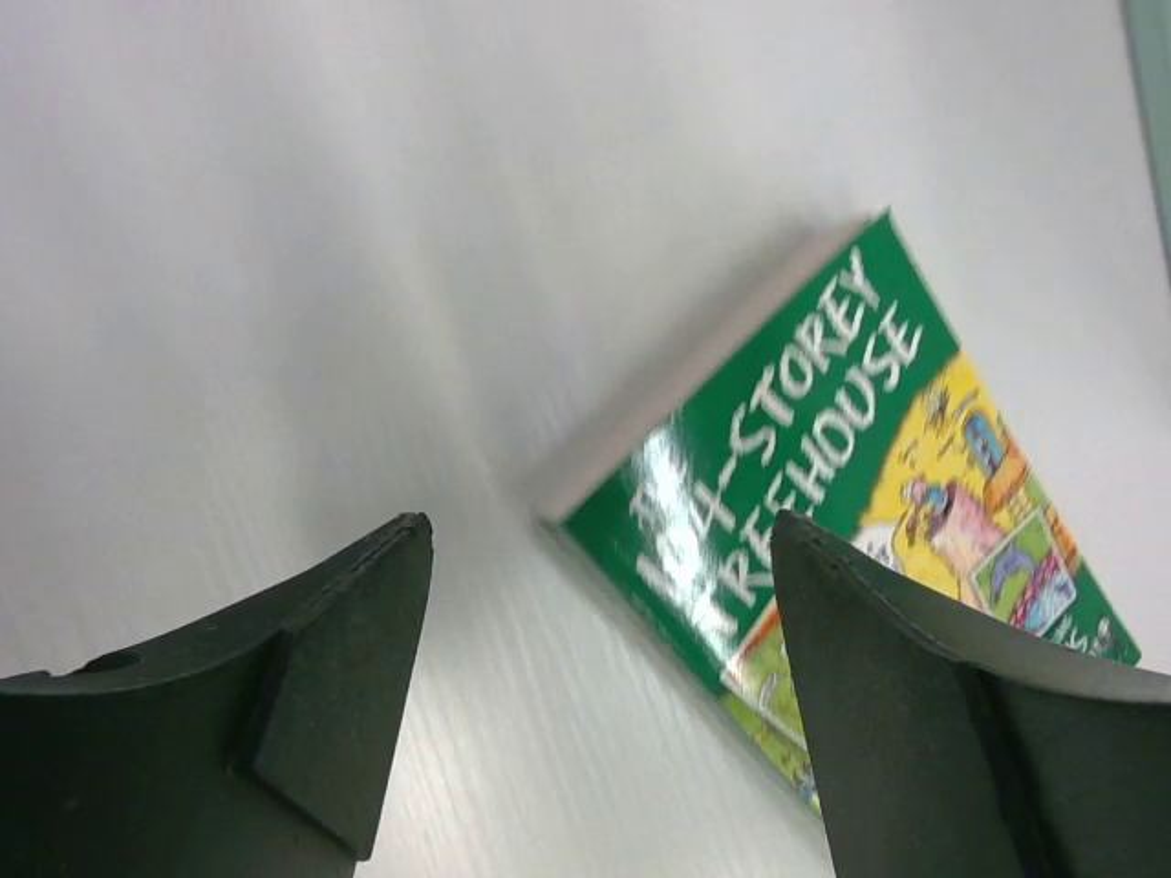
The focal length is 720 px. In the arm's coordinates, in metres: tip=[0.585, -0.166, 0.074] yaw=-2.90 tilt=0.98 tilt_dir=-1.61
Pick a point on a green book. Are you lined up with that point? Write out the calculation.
Green book: pixel (831, 403)
Where the gripper would land if it went straight down: (552, 523)
Error right in the picture ≈ 0.080 m
Error up in the picture ≈ 0.033 m
Picture right, in the arm's axes = (cos(yaw), sin(yaw)) = (cos(-2.90), sin(-2.90)) = (-0.971, -0.239)
Picture up, in the arm's axes = (-sin(yaw), cos(yaw)) = (0.239, -0.971)
Move = error right × picture right + error up × picture up = 0.080 × (-0.971, -0.239) + 0.033 × (0.239, -0.971) = (-0.070, -0.051) m
Goal = tip + move = (0.585, -0.166) + (-0.070, -0.051) = (0.515, -0.217) m
Length of the move = √((-0.070)² + (-0.051)²) = 0.087 m
Lined up (within 0.02 m)? 0.087 ≥ 0.02, so no
